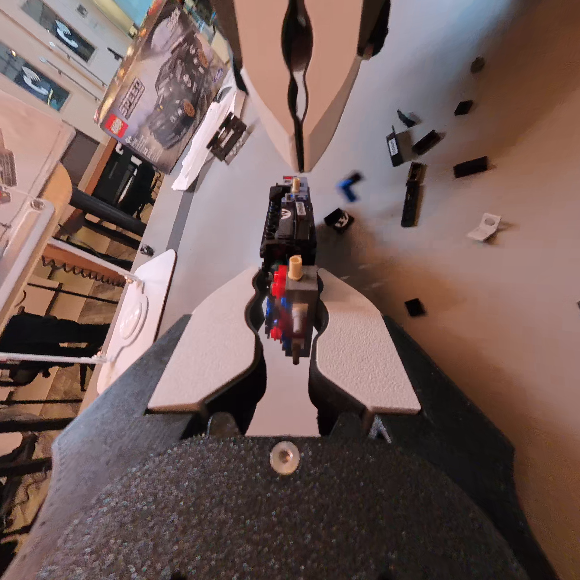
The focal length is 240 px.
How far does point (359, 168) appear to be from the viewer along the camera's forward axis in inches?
8.22

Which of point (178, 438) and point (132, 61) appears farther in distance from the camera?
point (132, 61)

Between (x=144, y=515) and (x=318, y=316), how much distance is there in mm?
79

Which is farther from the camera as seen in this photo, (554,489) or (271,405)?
(271,405)

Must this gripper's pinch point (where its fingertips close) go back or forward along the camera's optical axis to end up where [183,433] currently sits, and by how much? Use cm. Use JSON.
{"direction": "back", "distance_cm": 8.7}

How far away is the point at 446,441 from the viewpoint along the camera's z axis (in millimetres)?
56

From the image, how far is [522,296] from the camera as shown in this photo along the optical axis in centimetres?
11.7

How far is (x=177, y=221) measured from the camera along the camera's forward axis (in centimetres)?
43.6

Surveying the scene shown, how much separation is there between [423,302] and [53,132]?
446 millimetres

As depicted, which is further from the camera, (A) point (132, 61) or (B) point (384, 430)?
(A) point (132, 61)

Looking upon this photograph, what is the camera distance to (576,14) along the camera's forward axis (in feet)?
0.466

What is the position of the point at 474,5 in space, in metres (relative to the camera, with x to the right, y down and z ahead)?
(0.143, -0.220, 0.189)

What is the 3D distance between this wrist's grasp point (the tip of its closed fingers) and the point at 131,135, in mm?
558

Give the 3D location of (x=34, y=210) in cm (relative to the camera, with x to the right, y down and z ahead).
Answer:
(-28.1, -8.8, 26.8)

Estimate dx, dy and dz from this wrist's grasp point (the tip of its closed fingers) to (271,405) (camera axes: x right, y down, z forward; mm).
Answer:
(-13, 97, 41)

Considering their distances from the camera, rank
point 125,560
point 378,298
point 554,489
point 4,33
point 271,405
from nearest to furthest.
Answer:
1. point 125,560
2. point 554,489
3. point 378,298
4. point 271,405
5. point 4,33

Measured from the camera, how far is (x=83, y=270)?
4.291ft

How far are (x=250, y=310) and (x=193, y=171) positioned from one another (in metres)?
0.415

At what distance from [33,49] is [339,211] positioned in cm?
609.8

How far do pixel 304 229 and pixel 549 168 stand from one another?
13.2cm

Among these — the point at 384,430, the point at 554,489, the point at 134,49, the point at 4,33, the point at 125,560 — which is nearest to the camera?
the point at 125,560

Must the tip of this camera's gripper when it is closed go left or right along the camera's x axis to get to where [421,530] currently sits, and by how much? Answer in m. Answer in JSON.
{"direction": "right", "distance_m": 0.023}

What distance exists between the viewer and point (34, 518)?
187.8 cm

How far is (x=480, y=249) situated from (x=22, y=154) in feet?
1.494

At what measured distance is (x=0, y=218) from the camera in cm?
25.9

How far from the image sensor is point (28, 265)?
27.0 centimetres

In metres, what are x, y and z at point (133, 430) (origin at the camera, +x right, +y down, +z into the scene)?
(-0.036, 0.033, 0.056)
